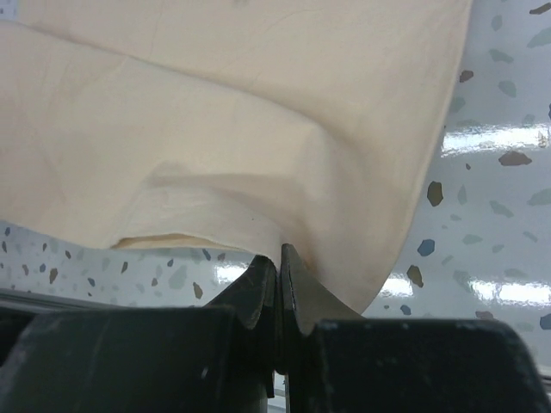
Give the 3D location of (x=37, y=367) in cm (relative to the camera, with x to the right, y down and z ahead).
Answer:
(-2.2, 1.4, 3.0)

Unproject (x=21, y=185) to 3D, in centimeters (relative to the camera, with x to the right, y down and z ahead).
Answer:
(-32.1, -3.3, 41.2)

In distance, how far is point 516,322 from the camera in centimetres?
25.6

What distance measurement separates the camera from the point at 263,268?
110 mm

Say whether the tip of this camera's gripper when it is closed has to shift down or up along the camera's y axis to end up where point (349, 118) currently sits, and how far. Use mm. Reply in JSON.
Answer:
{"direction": "up", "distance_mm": 98}

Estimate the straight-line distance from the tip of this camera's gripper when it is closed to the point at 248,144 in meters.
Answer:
0.181

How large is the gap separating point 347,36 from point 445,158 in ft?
0.450

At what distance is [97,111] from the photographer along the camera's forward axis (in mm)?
391

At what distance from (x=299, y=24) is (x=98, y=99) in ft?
0.813

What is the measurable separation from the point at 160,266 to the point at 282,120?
226 mm

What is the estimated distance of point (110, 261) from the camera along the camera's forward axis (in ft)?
1.411

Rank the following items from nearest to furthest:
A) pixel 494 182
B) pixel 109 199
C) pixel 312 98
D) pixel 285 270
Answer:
pixel 285 270 → pixel 494 182 → pixel 312 98 → pixel 109 199

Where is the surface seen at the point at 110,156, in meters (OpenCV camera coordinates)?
(-0.193, -0.063, 0.378)

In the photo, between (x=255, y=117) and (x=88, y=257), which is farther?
(x=88, y=257)

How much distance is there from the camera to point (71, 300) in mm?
460

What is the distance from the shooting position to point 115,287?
0.427 metres

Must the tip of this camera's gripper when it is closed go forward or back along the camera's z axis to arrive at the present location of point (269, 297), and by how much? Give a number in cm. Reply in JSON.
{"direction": "back", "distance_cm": 5.9}

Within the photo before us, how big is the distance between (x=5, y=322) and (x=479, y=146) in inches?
24.30

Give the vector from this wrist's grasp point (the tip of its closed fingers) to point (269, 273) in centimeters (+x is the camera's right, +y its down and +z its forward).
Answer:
(-0.3, 0.1, -4.3)

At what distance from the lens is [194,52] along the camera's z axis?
36.1 cm

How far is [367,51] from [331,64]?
0.107ft

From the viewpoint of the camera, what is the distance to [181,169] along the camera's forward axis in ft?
1.099

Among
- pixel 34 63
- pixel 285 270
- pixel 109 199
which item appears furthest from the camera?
pixel 34 63

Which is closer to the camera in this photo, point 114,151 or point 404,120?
point 404,120

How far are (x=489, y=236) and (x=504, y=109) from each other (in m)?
0.098

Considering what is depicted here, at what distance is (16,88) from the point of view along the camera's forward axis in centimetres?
43.7
